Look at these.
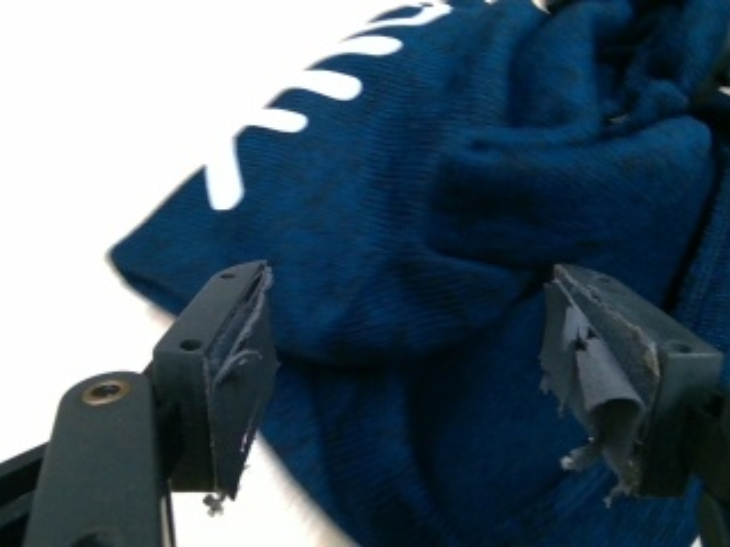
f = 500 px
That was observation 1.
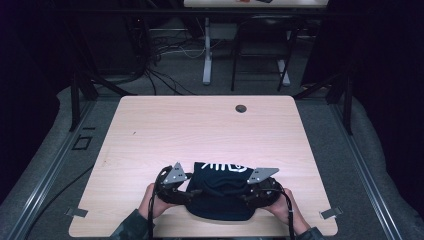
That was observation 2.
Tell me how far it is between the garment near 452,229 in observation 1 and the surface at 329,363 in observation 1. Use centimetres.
Somewhere around 6.1cm.
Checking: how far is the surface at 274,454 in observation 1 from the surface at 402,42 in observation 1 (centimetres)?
About 16.2cm apart.
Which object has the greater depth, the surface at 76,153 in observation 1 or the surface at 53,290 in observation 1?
The surface at 76,153 in observation 1 is further.
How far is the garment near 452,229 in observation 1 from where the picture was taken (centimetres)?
I'd say 16.9cm.
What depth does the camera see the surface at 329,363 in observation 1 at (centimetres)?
It's 16.3cm away.
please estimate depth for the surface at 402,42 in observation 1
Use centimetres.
Maybe 19.8cm.
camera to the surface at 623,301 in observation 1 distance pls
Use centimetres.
I'd say 8.5cm.
